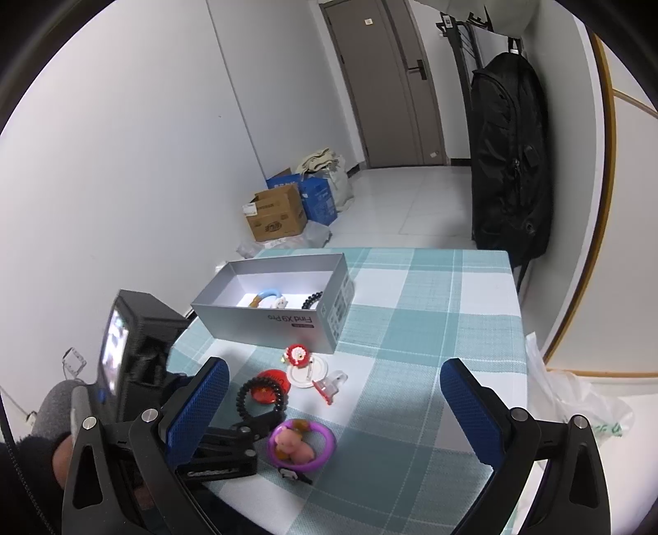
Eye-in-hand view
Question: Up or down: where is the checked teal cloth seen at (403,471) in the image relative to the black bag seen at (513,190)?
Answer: Down.

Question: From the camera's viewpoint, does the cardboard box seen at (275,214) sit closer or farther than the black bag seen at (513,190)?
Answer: Farther.

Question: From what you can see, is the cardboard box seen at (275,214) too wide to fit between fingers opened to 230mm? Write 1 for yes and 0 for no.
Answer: 1

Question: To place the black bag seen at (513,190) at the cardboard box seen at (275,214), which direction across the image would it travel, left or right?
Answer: Left.

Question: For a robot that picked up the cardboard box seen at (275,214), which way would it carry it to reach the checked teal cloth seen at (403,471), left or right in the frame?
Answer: Right.

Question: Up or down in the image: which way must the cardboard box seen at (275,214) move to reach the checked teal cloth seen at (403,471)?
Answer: Down.

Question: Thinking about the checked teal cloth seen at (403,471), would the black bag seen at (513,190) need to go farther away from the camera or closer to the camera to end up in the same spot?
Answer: Closer.

